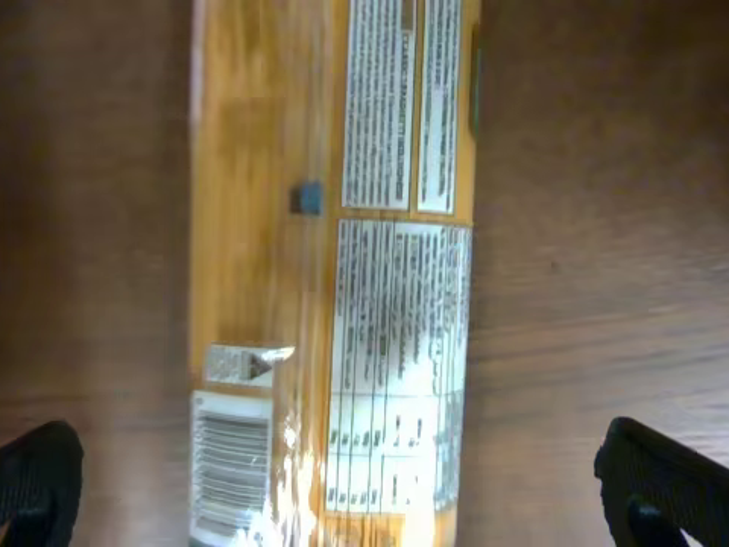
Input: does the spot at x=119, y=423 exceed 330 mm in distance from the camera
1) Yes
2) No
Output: 2) No
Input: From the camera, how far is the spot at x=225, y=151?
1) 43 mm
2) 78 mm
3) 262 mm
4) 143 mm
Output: 4) 143 mm
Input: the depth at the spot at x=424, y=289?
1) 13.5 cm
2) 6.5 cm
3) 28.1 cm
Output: 1) 13.5 cm
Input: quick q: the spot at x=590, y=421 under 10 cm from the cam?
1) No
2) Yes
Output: 1) No
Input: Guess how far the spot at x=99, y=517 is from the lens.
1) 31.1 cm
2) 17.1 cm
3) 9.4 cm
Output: 2) 17.1 cm
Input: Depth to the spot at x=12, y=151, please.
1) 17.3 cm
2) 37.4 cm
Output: 1) 17.3 cm
